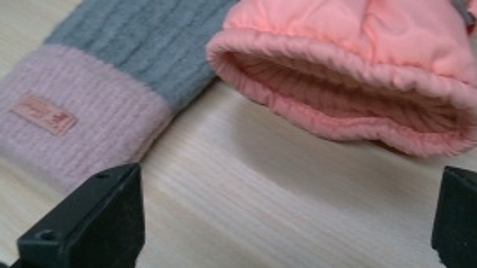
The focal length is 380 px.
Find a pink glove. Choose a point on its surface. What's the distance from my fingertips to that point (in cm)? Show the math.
Where the fingertips would meet: at (281, 177), depth ≈ 11.2 cm
Pink glove: at (339, 45), depth ≈ 11.1 cm
Ahead = object depth − fingertip depth = 11.1 − 11.2 = -0.1 cm
Right of the fingertips ≈ 1.7 cm
Down from the fingertips ≈ -3.9 cm
Total distance = √(ahead² + right² + down²) = √((-0.1)² + 1.7² + (-3.9)²) = 4.3 cm
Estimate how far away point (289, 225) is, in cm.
13.8
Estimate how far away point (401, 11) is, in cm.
11.5
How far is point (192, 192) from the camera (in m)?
0.15
